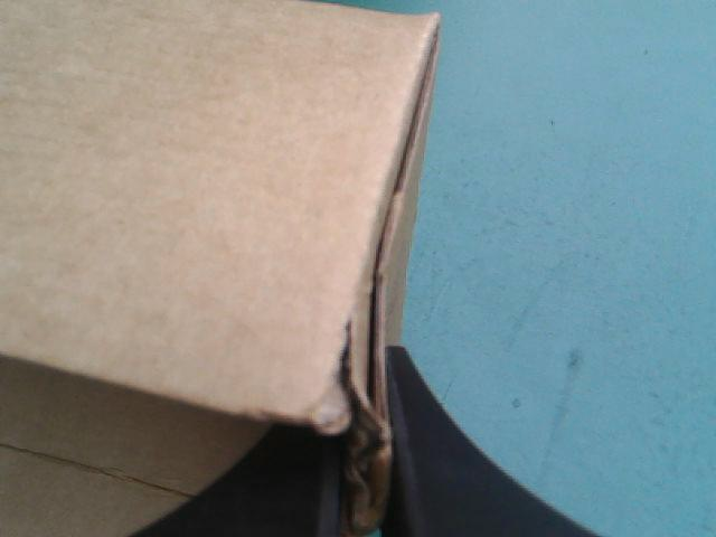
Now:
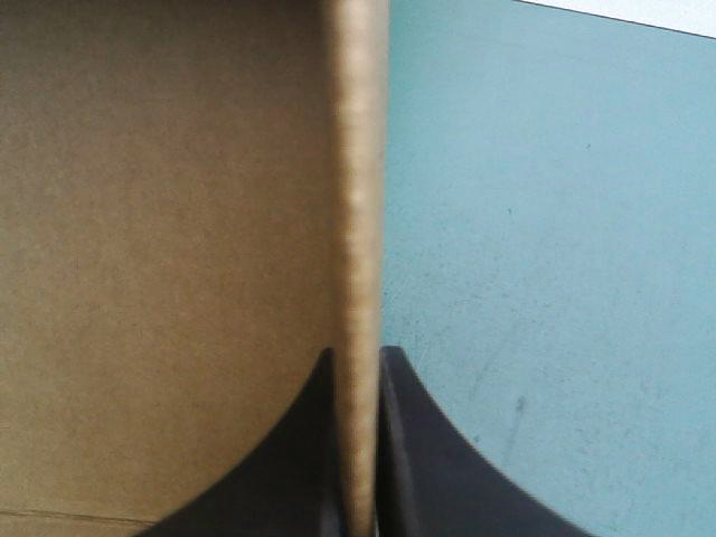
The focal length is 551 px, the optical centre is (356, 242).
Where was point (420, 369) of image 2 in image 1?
[437, 312]
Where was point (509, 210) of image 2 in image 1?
[552, 122]
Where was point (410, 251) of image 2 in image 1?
[424, 166]
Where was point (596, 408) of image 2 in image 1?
[675, 367]
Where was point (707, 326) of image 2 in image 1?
out of view
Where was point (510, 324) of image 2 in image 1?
[557, 259]
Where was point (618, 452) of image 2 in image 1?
[705, 424]
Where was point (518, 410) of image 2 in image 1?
[570, 366]
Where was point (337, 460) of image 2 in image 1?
on the gripper
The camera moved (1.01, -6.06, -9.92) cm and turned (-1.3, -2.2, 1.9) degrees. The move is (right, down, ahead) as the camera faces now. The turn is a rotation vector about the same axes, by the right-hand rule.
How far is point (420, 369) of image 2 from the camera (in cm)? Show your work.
Same point in image 1: (437, 312)
Lens distortion: small
With the camera's turn undone = (437, 312) rotated by (1.3, 2.2, -1.9) degrees = (461, 297)
Shift in y = 297 - 369 = -72 px
Pixels from centre = 297 - 242 = 55 px
Depth = (focal length * move down - pixels from centre * move ahead) / shift = (551 * (-6.06) - 55 * (-9.92)) / (-72) = (-3339.06 - (-545.6)) / (-72) = -2793.46 / (-72) = 38.8 cm
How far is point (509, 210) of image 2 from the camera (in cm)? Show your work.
Same point in image 1: (552, 122)
Lens distortion: small
With the camera's turn undone = (552, 122) rotated by (1.3, 2.2, -1.9) degrees = (573, 100)
Shift in y = 100 - 210 = -110 px
Pixels from centre = 100 - 242 = -142 px
Depth = (focal length * move down - pixels from centre * move ahead) / shift = (551 * (-6.06) - (-142) * (-9.92)) / (-110) = (-3339.06 - 1408.64) / (-110) = -4747.7 / (-110) = 43.2 cm
